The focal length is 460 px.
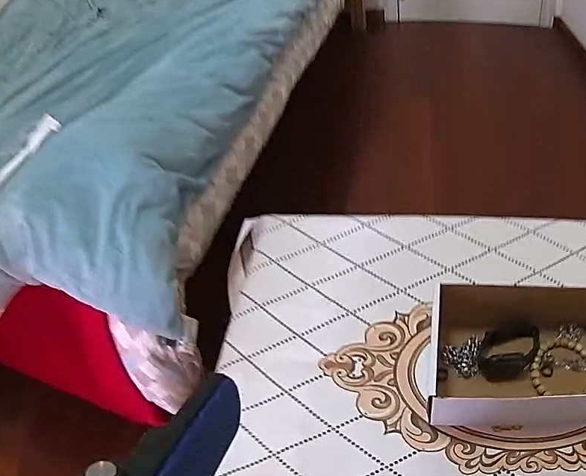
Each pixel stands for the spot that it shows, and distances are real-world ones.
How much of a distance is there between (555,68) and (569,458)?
193.1 cm

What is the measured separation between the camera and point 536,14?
2.025m

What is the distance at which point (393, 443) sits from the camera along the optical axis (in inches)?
15.24

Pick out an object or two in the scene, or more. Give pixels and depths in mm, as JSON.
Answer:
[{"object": "box", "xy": [522, 358], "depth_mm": 381}]

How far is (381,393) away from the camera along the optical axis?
42.5cm

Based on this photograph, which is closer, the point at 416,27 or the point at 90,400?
the point at 90,400

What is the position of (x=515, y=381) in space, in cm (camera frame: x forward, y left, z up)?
(39.6, -21.3, -14.4)

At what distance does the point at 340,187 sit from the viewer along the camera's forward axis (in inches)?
53.27

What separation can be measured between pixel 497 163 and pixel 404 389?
110.6cm

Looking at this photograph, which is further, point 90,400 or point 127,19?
point 127,19

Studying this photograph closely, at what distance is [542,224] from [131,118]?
573 millimetres

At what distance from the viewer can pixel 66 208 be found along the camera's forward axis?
1.635 ft

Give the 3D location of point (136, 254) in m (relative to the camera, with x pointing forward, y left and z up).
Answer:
(0.511, 0.184, -0.018)

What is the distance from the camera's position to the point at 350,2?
2160 millimetres

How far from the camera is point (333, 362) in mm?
461

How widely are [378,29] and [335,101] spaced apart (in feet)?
2.647

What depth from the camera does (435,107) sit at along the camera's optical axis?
159.0 centimetres

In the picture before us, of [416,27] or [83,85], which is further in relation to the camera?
[416,27]
